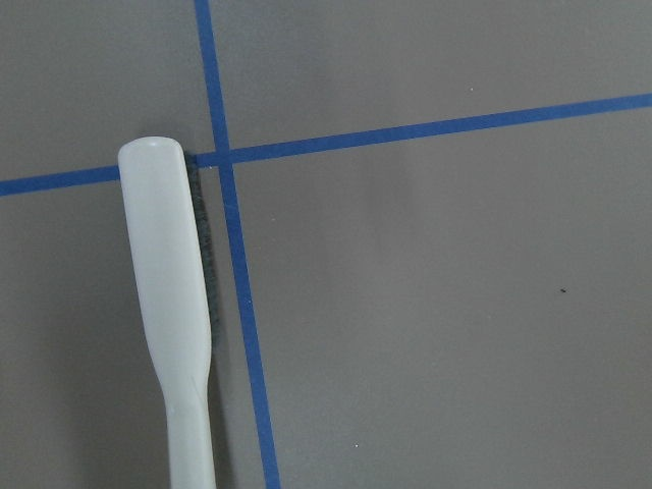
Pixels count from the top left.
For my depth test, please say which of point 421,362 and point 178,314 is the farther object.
Point 421,362
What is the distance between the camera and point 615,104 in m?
0.356 m
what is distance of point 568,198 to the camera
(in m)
0.352 m
